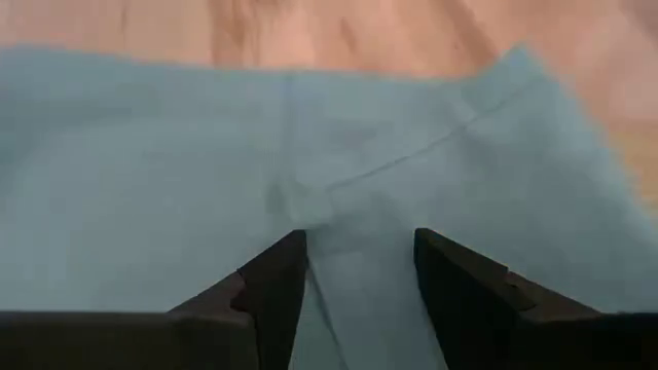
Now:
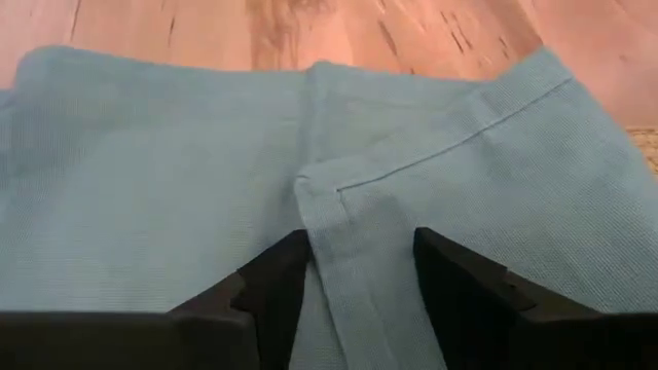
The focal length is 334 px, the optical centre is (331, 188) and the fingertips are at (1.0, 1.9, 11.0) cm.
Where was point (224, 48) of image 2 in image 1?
[184, 42]
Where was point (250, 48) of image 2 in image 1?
[210, 40]
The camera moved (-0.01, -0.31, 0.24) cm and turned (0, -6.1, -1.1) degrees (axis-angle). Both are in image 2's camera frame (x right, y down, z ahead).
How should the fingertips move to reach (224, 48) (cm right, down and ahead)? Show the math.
In image 1: (184, 42)
Lens distortion: small
With the camera's turn undone = (184, 42) rotated by (0, 6.1, 1.1) degrees = (227, 45)
Shift in x = 227 - 224 = 3 px, too small to triangulate
Estimated depth ≈ 14.6 cm
Right of the camera = (x - centre x) × depth / focal length = (224 - 331) × 14.6 / 334 = -4.7 cm
Down from the camera = (y - centre y) × depth / focal length = (48 - 188) × 14.6 / 334 = -6.1 cm
From the fingertips = (right, down, depth) - fingertips = (-4.7, -6.1, 14.6) - (1.0, 1.9, 11.0) = (-5.7, -8.0, 3.6) cm
If I closed now, would that point be between the fingertips? no
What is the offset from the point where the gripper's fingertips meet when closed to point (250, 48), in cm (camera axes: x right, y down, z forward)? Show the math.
In image 1: (210, 40)
Lens distortion: small
With the camera's turn undone = (210, 40) rotated by (0, 6.1, 1.1) degrees = (252, 43)
Shift in y = 43 - 48 = -5 px, too small to triangulate
Estimated depth ≈ 14.6 cm
Right of the camera = (x - centre x) × depth / focal length = (250 - 331) × 14.6 / 334 = -3.5 cm
Down from the camera = (y - centre y) × depth / focal length = (48 - 188) × 14.6 / 334 = -6.1 cm
From the fingertips = (right, down, depth) - fingertips = (-3.5, -6.1, 14.6) - (1.0, 1.9, 11.0) = (-4.5, -8.0, 3.6) cm
If I closed now, would that point be between the fingertips? no
